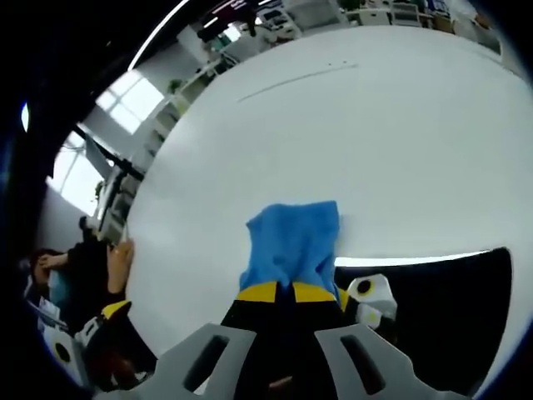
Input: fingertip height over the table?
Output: 16mm
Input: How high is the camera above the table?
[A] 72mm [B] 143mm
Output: [B]
